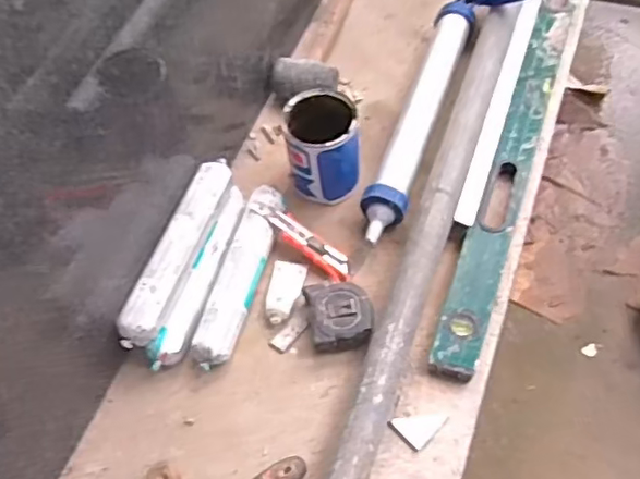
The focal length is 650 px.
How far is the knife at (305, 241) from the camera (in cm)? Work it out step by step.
Edges: (248, 202), (350, 277)
Real size parallel to the image plane ≈ 17.1 cm
Size in pixels = √((350 − 248)² + (277 − 202)²) = 127 px
Distance = focal length × real size / size in pixels = 650 × 17.1 / 127 = 87.5 cm
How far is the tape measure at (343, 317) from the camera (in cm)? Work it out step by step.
Edges: (339, 282), (339, 352)
Real size parallel to the image plane ≈ 8.9 cm
Size in pixels = 352 − 282 = 70 px
Distance = focal length × real size / size in pixels = 650 × 8.9 / 70 = 82.6 cm
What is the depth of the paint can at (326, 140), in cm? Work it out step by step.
Edges: (317, 88), (328, 205)
Real size parallel to the image plane ≈ 16.6 cm
Size in pixels = √((328 − 317)² + (205 − 88)²) = 118 px
Distance = focal length × real size / size in pixels = 650 × 16.6 / 118 = 91.4 cm
